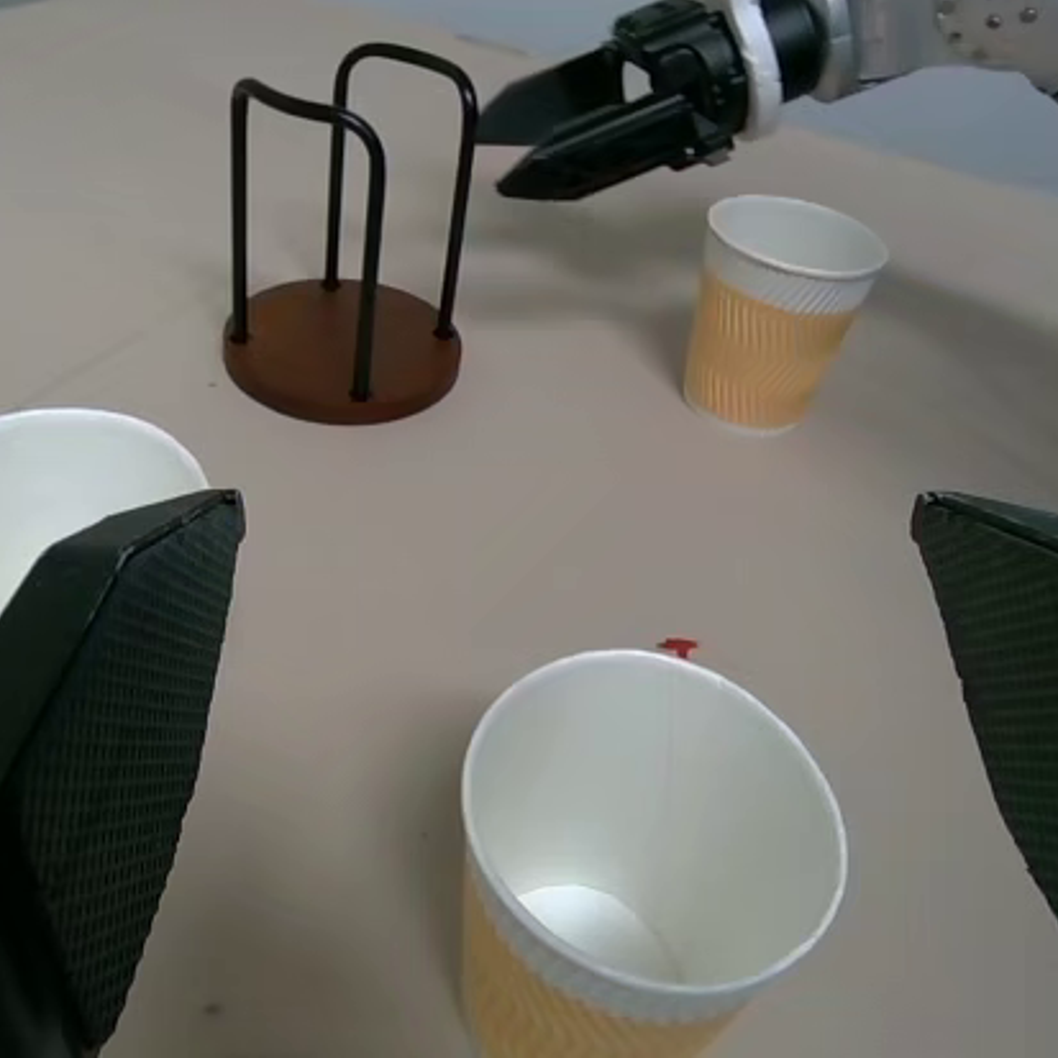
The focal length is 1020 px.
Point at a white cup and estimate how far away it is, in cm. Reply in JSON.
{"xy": [657, 838], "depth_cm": 23.5}
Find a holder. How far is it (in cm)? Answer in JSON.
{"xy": [285, 334], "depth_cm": 43.4}
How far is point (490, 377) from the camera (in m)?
0.44
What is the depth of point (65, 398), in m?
0.40
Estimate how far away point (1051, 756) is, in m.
0.08
